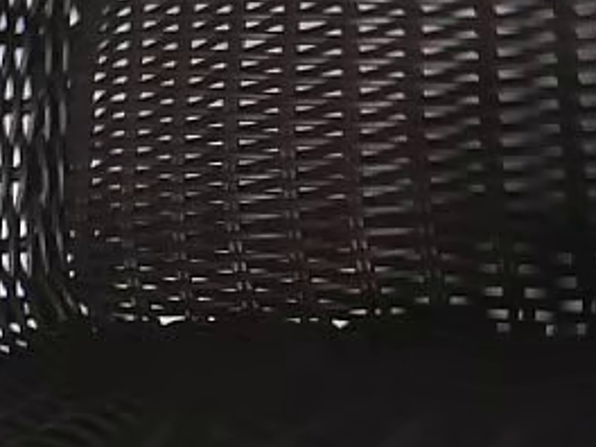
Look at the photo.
Is the separation between the spot at column 208, row 32 and the camera under 10 inches? Return a boolean.
=> false
How far do you reckon the spot at column 208, row 32 is from the spot at column 41, row 114? (in inches) Reply in plain English.
=> The spot at column 208, row 32 and the spot at column 41, row 114 are 2.6 inches apart.
What's the camera's distance to the spot at column 247, row 159? (in inches) Reply in plain English.
=> Along the camera's viewing axis, the spot at column 247, row 159 is 14.9 inches out.
What depth does the camera see the spot at column 247, row 14 at? (in inches) Reply in plain English.
=> The camera sees the spot at column 247, row 14 at a depth of 15.4 inches.
How far is the spot at column 208, row 64 from me, looking through this camera? (in inches) Reply in plain English.
=> The range from the camera to the spot at column 208, row 64 is 15.5 inches.
Estimate depth: the spot at column 41, row 114. (in inches) Reply in plain English.
=> From the look of it, the spot at column 41, row 114 is 16.3 inches from the camera.
